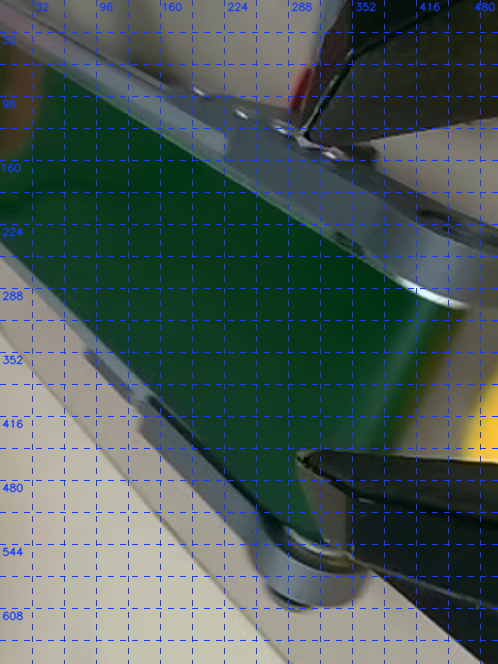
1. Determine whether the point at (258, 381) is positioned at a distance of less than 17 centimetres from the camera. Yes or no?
No.
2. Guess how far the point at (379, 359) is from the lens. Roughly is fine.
20 centimetres.
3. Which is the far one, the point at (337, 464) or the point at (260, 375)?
The point at (260, 375).
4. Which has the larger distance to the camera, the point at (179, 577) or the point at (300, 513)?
The point at (179, 577).
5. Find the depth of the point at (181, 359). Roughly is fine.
26 centimetres.
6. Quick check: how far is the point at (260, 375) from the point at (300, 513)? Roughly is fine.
4 centimetres.
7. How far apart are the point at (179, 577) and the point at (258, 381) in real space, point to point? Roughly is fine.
17 centimetres.
